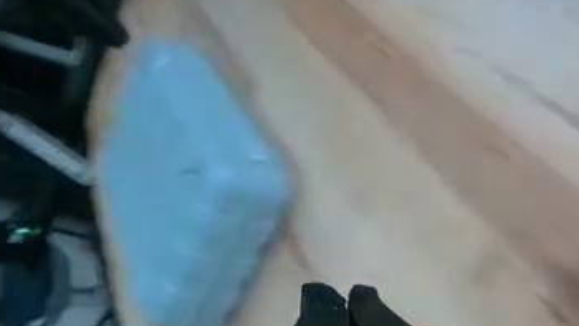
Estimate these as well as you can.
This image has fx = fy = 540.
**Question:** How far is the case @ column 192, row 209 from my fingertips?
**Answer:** 181 millimeters

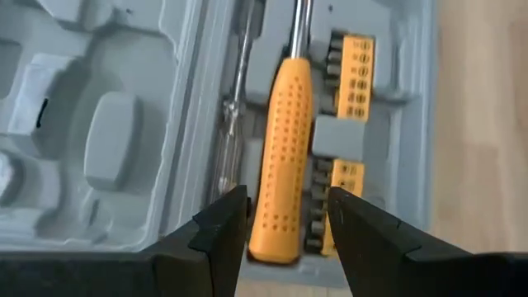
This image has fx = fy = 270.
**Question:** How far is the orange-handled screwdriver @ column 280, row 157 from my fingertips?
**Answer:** 32 millimeters

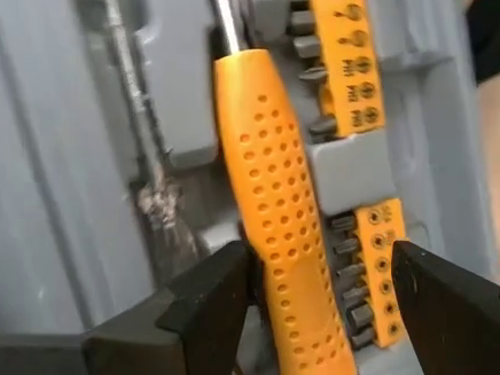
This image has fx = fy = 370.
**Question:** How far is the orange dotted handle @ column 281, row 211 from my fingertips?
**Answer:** 24 millimeters

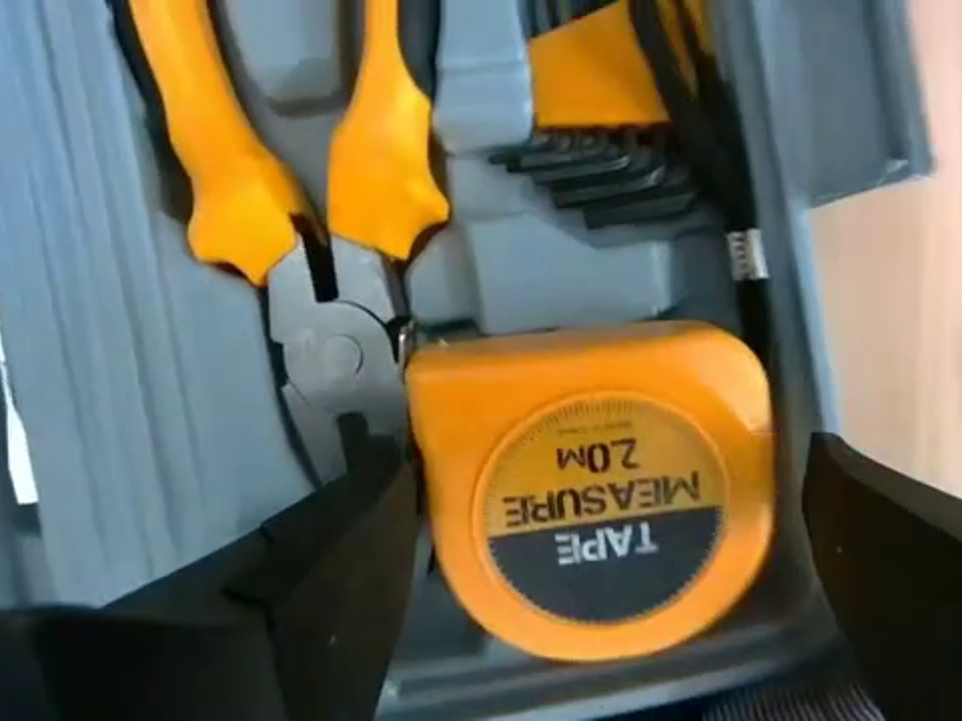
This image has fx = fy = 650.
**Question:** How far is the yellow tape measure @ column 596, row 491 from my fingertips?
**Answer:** 10 millimeters

